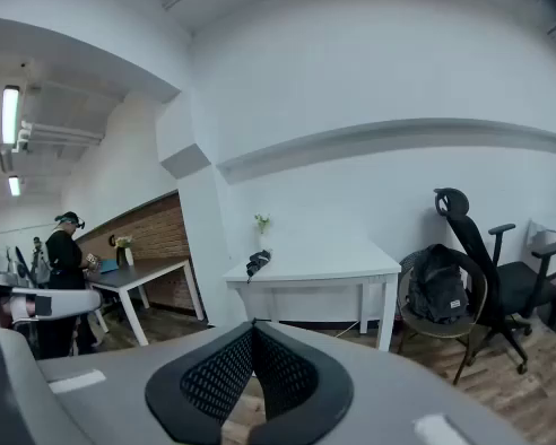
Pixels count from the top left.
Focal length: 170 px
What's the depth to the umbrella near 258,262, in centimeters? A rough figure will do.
approximately 81 centimeters
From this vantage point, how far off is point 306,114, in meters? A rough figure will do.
approximately 1.03 meters
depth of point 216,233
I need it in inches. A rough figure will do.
approximately 49 inches
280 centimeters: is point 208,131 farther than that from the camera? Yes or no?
no
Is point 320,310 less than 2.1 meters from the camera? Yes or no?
yes
